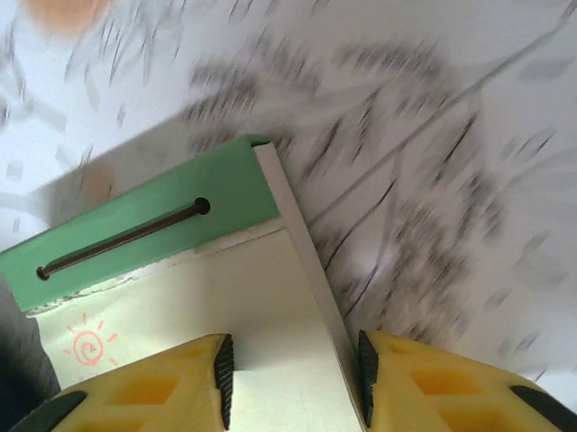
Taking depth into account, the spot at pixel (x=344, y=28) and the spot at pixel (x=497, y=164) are 4.8 cm apart.
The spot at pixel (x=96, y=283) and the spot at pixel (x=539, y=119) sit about 11.8 cm from each other.
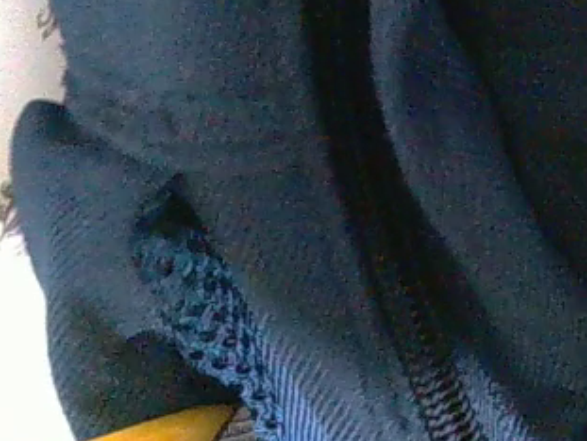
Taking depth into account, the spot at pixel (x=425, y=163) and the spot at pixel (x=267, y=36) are 2.3 cm apart.
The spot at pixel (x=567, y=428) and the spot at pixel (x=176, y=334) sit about 4.8 cm from each other.
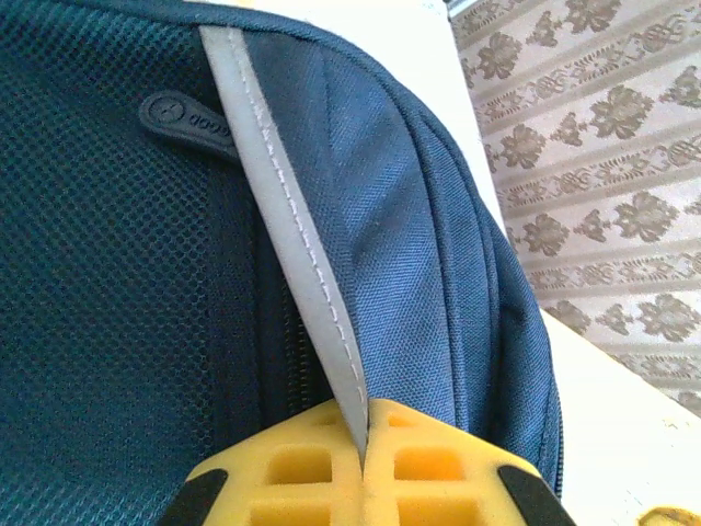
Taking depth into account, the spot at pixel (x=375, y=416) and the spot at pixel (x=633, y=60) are 63.1 cm apart.
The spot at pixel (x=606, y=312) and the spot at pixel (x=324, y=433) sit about 67.4 cm from each other.
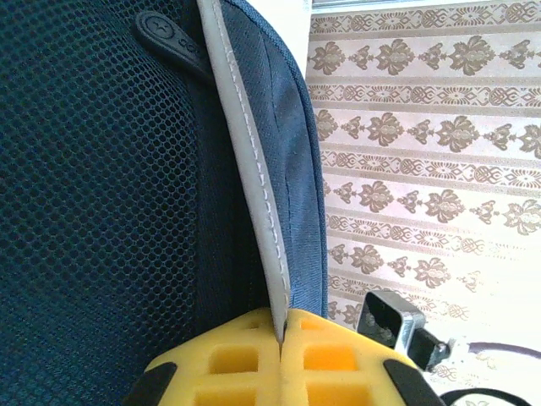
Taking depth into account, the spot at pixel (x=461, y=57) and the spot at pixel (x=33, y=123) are 71.9 cm apart.
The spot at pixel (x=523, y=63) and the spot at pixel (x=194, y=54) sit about 69.6 cm from each other.
